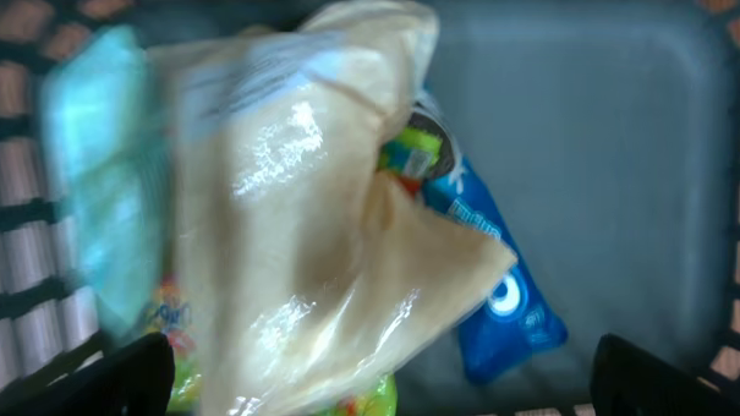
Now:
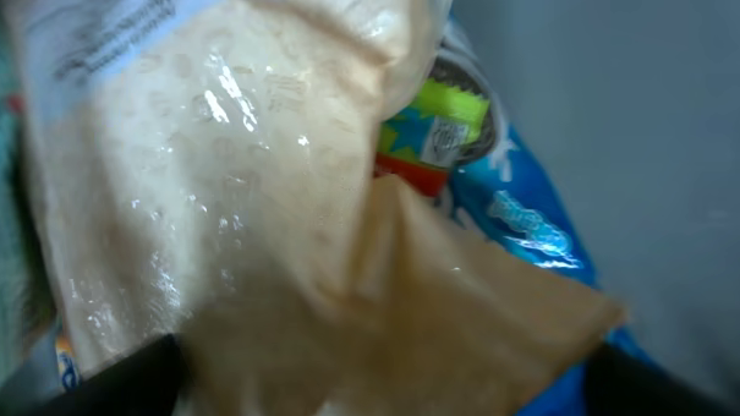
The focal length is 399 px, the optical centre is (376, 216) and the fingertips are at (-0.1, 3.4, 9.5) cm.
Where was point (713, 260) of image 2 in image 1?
[611, 260]
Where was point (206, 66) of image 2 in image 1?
[296, 114]
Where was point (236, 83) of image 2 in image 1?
[311, 123]
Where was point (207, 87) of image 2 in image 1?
[296, 124]
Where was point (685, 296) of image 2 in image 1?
[594, 286]
